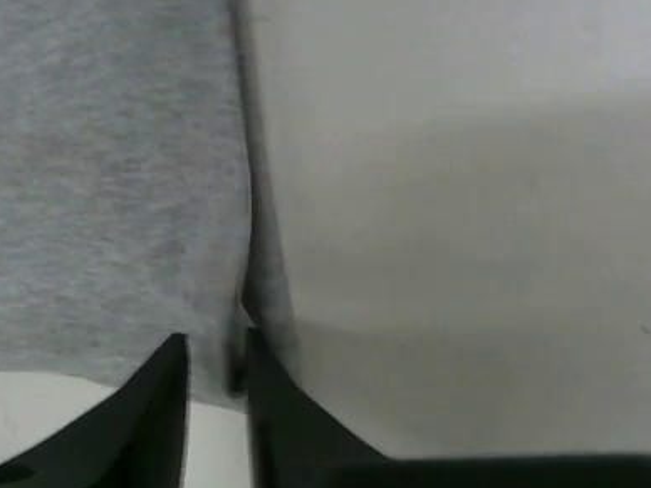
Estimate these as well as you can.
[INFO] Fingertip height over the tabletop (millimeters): 20
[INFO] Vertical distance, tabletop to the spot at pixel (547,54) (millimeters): 0
